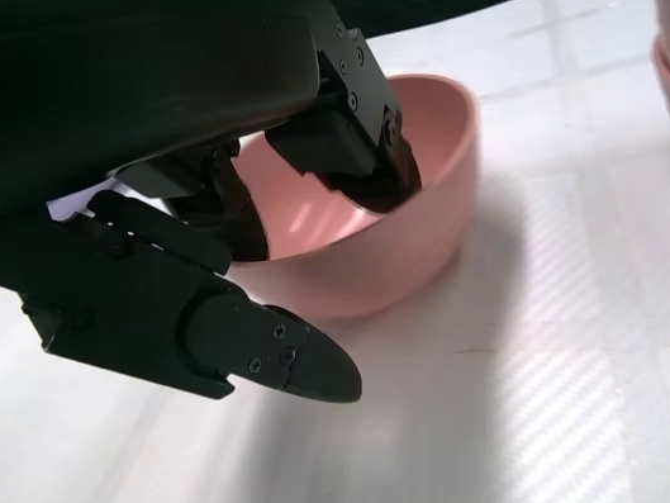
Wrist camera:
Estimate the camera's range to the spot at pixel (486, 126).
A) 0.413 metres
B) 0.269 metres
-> B
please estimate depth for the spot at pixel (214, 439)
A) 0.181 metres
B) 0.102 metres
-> A
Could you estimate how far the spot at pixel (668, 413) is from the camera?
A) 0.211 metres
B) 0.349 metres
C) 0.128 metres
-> C
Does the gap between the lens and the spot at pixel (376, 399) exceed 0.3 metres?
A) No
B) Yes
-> A
